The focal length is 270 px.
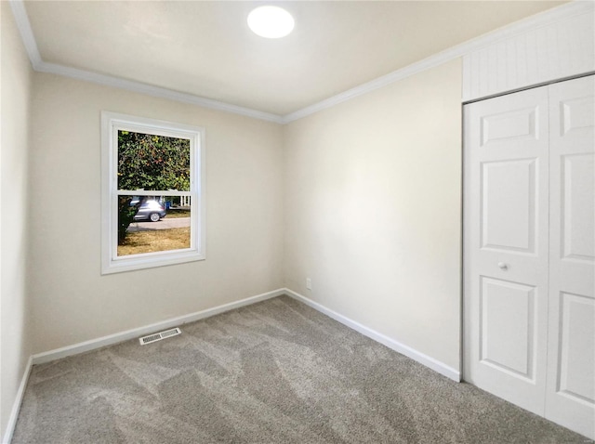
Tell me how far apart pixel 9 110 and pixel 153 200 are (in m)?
1.40

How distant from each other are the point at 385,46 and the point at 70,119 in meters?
2.62

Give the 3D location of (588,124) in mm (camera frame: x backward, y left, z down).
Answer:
(-1497, -1609, -538)

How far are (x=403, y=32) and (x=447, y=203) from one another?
1.23 metres

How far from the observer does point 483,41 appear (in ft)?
5.99

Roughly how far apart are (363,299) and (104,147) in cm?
285

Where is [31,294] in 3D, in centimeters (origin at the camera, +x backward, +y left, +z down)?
(-217, 214, 59)

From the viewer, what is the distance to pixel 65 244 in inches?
91.0

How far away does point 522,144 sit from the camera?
1.72 metres

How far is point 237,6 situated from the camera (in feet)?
5.10

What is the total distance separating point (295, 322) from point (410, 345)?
119cm

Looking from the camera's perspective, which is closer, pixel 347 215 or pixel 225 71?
pixel 225 71

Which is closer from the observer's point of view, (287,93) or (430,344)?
(430,344)

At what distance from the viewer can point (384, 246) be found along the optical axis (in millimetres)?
2518

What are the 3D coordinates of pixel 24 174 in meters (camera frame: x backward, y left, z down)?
(-1.94, 1.96, -0.34)

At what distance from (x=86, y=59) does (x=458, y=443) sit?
3653 millimetres

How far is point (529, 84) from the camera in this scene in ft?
5.48

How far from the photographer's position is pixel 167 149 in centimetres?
293

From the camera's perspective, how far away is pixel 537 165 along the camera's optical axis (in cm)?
167

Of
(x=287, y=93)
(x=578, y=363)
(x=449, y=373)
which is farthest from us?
(x=287, y=93)

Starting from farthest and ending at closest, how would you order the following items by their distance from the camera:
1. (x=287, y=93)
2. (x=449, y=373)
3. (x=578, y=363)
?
(x=287, y=93), (x=449, y=373), (x=578, y=363)

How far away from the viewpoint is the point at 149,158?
2.82m

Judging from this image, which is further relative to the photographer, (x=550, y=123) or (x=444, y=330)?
(x=444, y=330)
